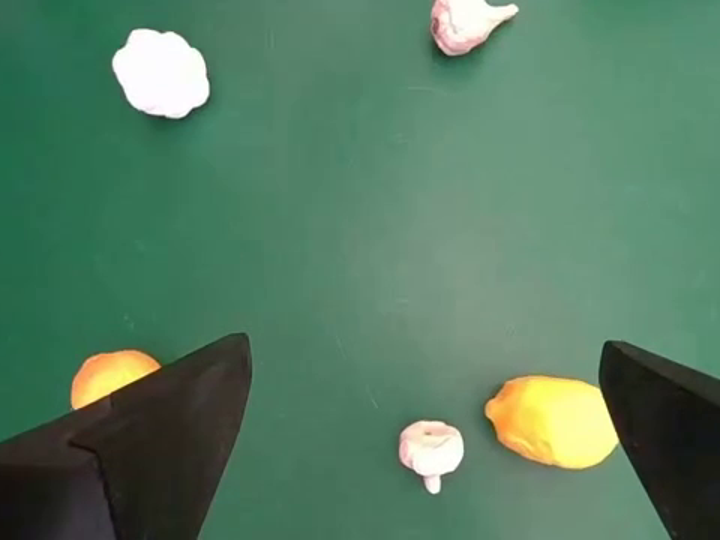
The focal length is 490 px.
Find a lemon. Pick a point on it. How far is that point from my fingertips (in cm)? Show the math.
Where the fingertips would meet: pixel (431, 357), depth: about 10.9 cm
Lemon: pixel (545, 411), depth: about 24.9 cm
Forward = object depth - fingertip depth = 24.9 - 10.9 = 14.0 cm
Right of the fingertips: about 7.2 cm
Down from the fingertips: about 5.2 cm
Straight-line distance = sqrt(forward^2 + right^2 + down^2) = sqrt(14.0^2 + 7.2^2 + 5.2^2) = 16.6 cm
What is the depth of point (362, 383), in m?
0.302
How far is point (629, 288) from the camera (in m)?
0.303
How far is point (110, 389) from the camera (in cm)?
26.5
